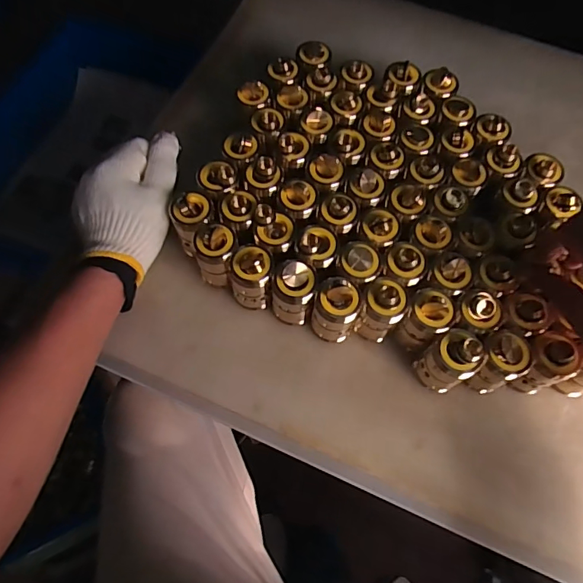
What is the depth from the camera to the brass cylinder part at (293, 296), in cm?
40.7
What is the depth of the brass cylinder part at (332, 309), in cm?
40.1
